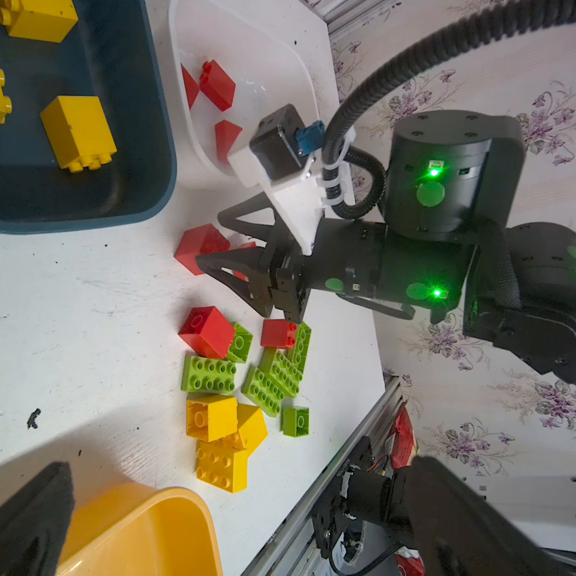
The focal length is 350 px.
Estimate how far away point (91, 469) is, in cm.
26.2
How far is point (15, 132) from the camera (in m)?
0.24
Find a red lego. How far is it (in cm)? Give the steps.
Pixel: (207, 332)
Edges: (186, 319), (230, 344)
Size in pixels = √((230 − 186)² + (344 − 319)²) = 51 px
Actual size ≈ 4.9 cm
Depth = focal length × actual size / size in pixels = 350 × 4.9 / 51 = 33.6 cm
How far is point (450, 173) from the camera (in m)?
0.20
